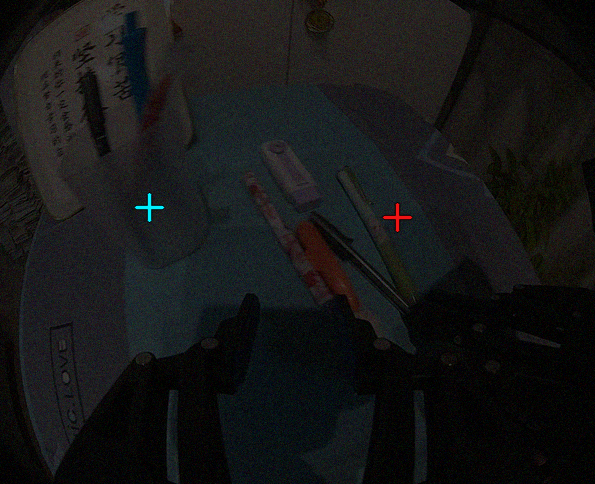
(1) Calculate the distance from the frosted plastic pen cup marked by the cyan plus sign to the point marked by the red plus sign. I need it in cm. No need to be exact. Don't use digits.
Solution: eighteen centimetres
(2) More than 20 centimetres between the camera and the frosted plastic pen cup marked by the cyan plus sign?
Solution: no
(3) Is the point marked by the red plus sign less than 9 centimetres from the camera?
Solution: no
